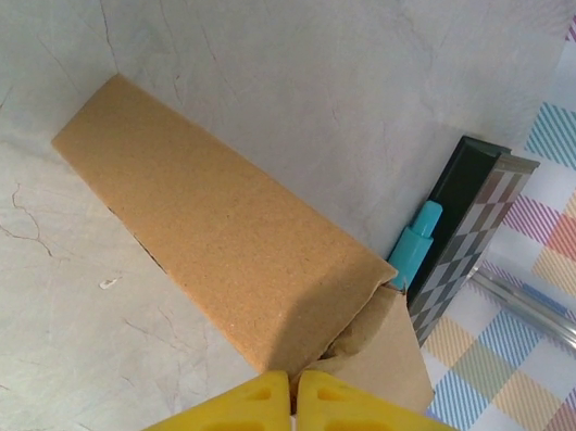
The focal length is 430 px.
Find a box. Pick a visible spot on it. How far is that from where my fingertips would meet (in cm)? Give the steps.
Where the fingertips would meet: at (293, 396), depth ~ 9.3 cm
Box: at (293, 292), depth ~ 9.8 cm
Ahead = object depth - fingertip depth = 9.8 - 9.3 = 0.5 cm
Right of the fingertips ~ 0.0 cm
Down from the fingertips ~ -2.2 cm
Distance = sqrt(ahead**2 + right**2 + down**2) = sqrt(0.5**2 + 0.0**2 + (-2.2)**2) = 2.3 cm
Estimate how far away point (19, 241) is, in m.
0.176
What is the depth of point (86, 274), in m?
0.208
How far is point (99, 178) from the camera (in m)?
0.134
